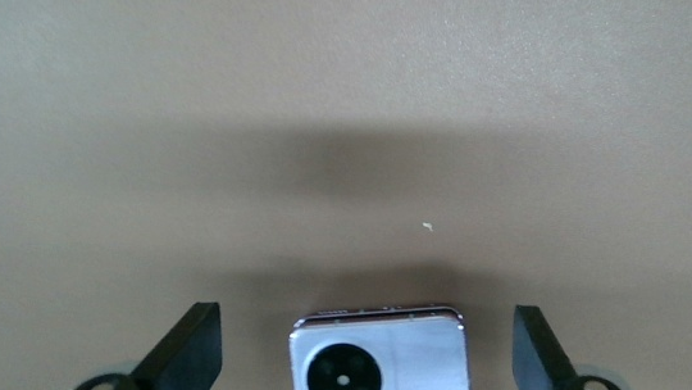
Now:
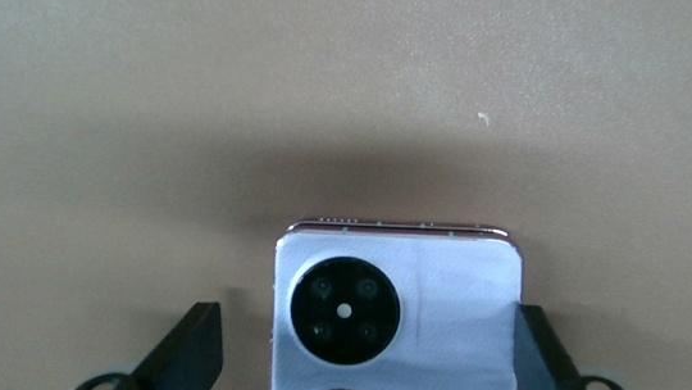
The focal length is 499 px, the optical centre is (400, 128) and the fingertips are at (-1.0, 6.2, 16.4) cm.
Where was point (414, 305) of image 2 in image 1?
[391, 371]
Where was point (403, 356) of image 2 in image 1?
out of view
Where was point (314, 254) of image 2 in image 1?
[317, 344]
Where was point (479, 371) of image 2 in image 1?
out of view
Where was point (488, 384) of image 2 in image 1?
out of view
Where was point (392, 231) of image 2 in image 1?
[370, 318]
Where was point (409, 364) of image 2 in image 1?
out of view
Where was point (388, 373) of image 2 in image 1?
out of view
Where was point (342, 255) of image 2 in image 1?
[337, 343]
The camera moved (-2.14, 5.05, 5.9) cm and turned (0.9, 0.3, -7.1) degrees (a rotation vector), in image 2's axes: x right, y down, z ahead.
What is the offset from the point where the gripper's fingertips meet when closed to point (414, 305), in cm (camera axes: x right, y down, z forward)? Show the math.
Same point in image 1: (391, 371)
Lens distortion: small
Without the rotation = (391, 371) rotated by (-0.9, -0.3, 7.1) degrees = (358, 378)
Parallax in y = 378 − 305 = 73 px
Pixels from centre = 378 − 128 = 250 px
Depth = (focal length × move down − pixels from centre × move ahead) ÷ parallax = (499 × 5.05 − 250 × 5.9) ÷ 73 = (2519.95 − 1475) ÷ 73 = 1044.95 ÷ 73 = 14.3 cm
Right of the camera = (x − centre x) × depth ÷ focal length = (414 − 400) × 14.3 ÷ 499 = 0.4 cm
Down from the camera = (y − centre y) × depth ÷ focal length = (305 − 128) × 14.3 ÷ 499 = 5.1 cm
From the fingertips = (right, down, depth) − fingertips = (0.4, 5.1, 14.3) − (-1.0, 6.2, 16.4) = (1.4, -1.1, -2.1) cm
Is that point where the fingertips would close? maybe
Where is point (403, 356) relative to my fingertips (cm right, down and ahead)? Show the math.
Same point in image 1: out of view, so can't triangulate
Depth ≈ 14.5 cm
Right of the camera = (x − centre x) × depth ÷ focal length = (403 − 400) × 14.5 ÷ 499 = 0.1 cm
Down from the camera = (y − centre y) × depth ÷ focal length = (356 − 128) × 14.5 ÷ 499 = 6.6 cm
From the fingertips = (right, down, depth) − fingertips = (0.1, 6.6, 14.5) − (-1.0, 6.2, 16.4) = (1.1, 0.4, -1.9) cm
Is that point where the fingertips would close? yes
